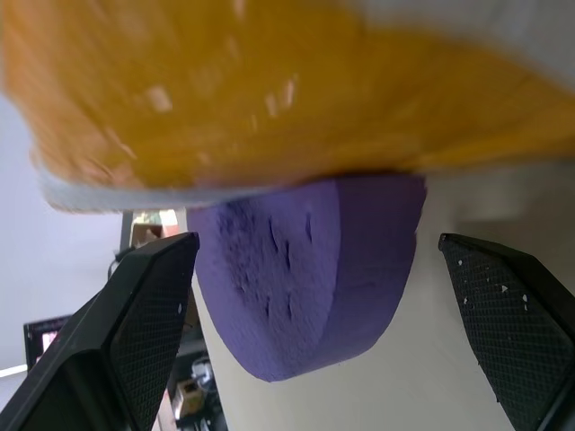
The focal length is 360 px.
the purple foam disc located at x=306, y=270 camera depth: 3.3 in
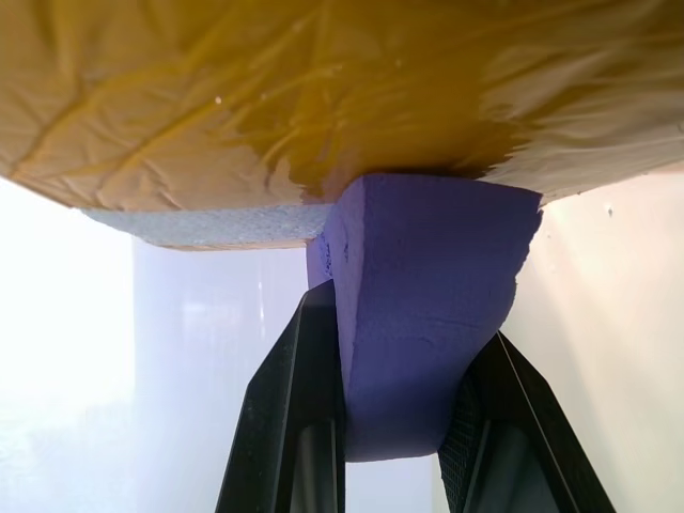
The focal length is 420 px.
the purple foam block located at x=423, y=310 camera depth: 2.3 in
